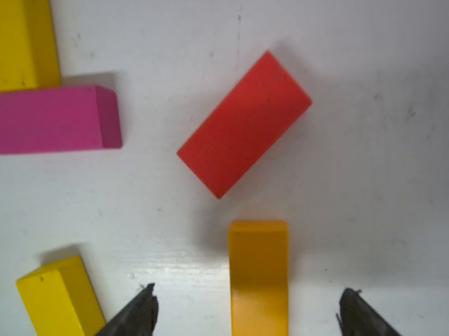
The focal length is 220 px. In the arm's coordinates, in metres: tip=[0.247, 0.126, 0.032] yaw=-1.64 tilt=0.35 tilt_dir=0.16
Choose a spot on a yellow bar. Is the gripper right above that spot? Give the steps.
Yellow bar: at (257, 239)
Going straight down, the gripper lands at: (253, 285)
Error right in the image ≈ 0.001 m
Error up in the image ≈ 0.023 m
Image right, in the arm's axes = (cos(yaw), sin(yaw)) = (cos(-1.64), sin(-1.64)) = (-0.069, -0.998)
Image up, in the arm's axes = (-sin(yaw), cos(yaw)) = (0.998, -0.069)
Move = error right * image right + error up * image up = 0.001 * (-0.069, -0.998) + 0.023 * (0.998, -0.069) = (0.023, -0.003) m
Target = tip + move = (0.247, 0.126) + (0.023, -0.003) = (0.270, 0.123) m
Distance to move = sqrt(0.023^2 + (-0.003)^2) = 0.023 m
Lined up (within 0.02 m)? 0.023 >= 0.02, so no
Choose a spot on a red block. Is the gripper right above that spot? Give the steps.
Red block: at (267, 101)
Going straight down, the gripper lands at: (253, 285)
Error right in the image ≈ 0.005 m
Error up in the image ≈ 0.082 m
Image right, in the arm's axes = (cos(yaw), sin(yaw)) = (cos(-1.64), sin(-1.64)) = (-0.069, -0.998)
Image up, in the arm's axes = (-sin(yaw), cos(yaw)) = (0.998, -0.069)
Move = error right * image right + error up * image up = 0.005 * (-0.069, -0.998) + 0.082 * (0.998, -0.069) = (0.081, -0.011) m
Target = tip + move = (0.247, 0.126) + (0.081, -0.011) = (0.328, 0.115) m
Distance to move = sqrt(0.081^2 + (-0.011)^2) = 0.082 m
Lined up (within 0.02 m)? 0.082 >= 0.02, so no
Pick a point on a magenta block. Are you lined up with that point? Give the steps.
Magenta block: at (64, 118)
Going straight down, the gripper lands at: (253, 285)
Error right in the image ≈ -0.093 m
Error up in the image ≈ 0.076 m
Image right, in the arm's axes = (cos(yaw), sin(yaw)) = (cos(-1.64), sin(-1.64)) = (-0.069, -0.998)
Image up, in the arm's axes = (-sin(yaw), cos(yaw)) = (0.998, -0.069)
Move = error right * image right + error up * image up = -0.093 * (-0.069, -0.998) + 0.076 * (0.998, -0.069) = (0.082, 0.088) m
Target = tip + move = (0.247, 0.126) + (0.082, 0.088) = (0.329, 0.214) m
Distance to move = sqrt(0.082^2 + 0.088^2) = 0.120 m
Lined up (within 0.02 m)? 0.120 >= 0.02, so no
